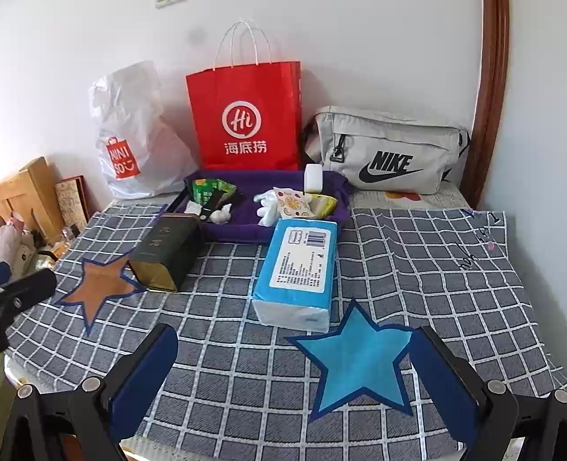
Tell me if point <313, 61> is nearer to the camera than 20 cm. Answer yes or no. No
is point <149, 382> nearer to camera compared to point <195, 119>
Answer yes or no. Yes
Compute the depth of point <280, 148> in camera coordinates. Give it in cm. 58.1
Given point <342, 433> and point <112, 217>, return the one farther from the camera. point <112, 217>
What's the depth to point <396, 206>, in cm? 53.9
